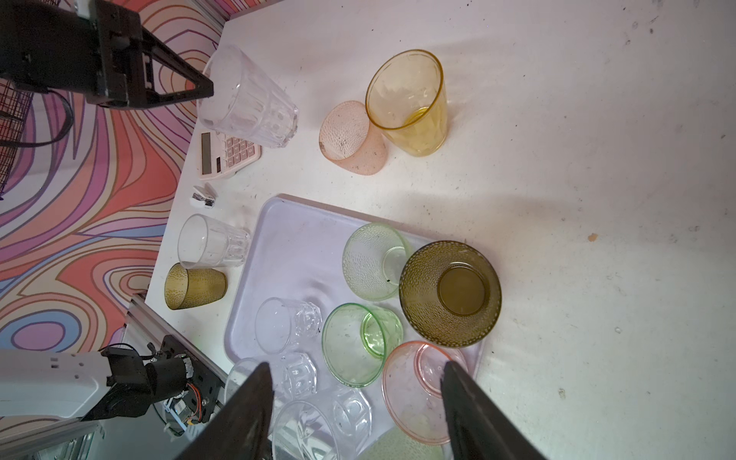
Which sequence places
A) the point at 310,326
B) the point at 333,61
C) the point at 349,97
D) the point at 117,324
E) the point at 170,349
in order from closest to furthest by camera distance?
the point at 310,326 < the point at 349,97 < the point at 333,61 < the point at 170,349 < the point at 117,324

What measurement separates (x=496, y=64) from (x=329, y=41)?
0.294 metres

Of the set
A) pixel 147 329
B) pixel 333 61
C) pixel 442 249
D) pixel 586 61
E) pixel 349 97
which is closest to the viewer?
pixel 442 249

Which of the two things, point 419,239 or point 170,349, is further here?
point 170,349

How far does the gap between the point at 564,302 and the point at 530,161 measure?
0.137 meters

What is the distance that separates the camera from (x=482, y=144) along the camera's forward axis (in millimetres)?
303

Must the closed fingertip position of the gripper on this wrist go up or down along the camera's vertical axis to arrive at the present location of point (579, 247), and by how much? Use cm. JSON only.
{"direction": "up", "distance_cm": 3.4}

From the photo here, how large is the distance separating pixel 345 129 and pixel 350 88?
137 mm

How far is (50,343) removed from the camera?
562mm

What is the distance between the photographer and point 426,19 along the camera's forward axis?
371 millimetres

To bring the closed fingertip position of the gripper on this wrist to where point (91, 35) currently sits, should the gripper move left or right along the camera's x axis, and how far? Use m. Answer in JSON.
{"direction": "left", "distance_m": 0.209}

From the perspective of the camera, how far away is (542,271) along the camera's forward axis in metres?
0.254

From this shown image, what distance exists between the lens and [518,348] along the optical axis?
25.2cm

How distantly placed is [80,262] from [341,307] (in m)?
0.671

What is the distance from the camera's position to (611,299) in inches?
8.91

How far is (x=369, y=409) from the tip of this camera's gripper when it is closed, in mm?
268

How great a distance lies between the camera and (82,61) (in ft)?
0.670

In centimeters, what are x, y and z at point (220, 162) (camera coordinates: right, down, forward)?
(-26.9, -12.7, 52.3)

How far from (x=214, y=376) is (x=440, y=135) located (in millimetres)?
506

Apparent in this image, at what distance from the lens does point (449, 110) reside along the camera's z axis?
0.330m

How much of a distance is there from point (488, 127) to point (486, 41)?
108mm

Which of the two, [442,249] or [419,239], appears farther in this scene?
[419,239]

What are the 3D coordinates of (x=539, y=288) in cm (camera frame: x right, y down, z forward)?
(18.4, 5.5, 25.2)

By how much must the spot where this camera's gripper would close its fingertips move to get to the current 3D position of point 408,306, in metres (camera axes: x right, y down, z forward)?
(0.048, 0.010, 0.122)

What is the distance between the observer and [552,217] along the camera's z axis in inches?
10.13

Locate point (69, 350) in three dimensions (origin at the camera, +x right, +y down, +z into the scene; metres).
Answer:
(-0.653, 0.263, 0.591)
